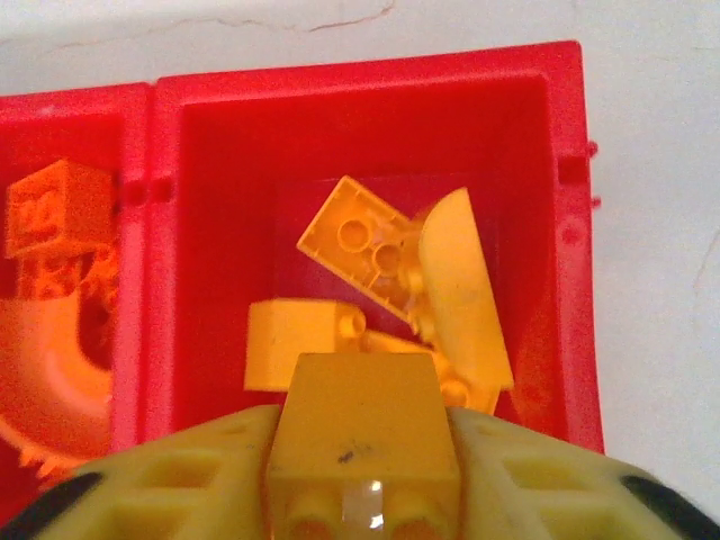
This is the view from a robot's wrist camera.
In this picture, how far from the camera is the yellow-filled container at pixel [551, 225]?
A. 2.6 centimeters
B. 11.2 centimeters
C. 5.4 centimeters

B

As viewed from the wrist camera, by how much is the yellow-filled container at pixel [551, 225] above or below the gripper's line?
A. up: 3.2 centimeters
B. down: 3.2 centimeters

A

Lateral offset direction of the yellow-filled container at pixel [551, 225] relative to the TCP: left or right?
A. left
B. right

B

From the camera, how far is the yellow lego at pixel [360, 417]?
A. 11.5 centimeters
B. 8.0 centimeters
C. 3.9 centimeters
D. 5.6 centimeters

B

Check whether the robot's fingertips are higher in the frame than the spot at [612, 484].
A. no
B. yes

B

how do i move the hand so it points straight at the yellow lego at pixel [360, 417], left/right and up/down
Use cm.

left: 0.1 centimeters and up: 1.2 centimeters

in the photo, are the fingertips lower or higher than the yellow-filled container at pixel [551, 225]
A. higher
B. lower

B

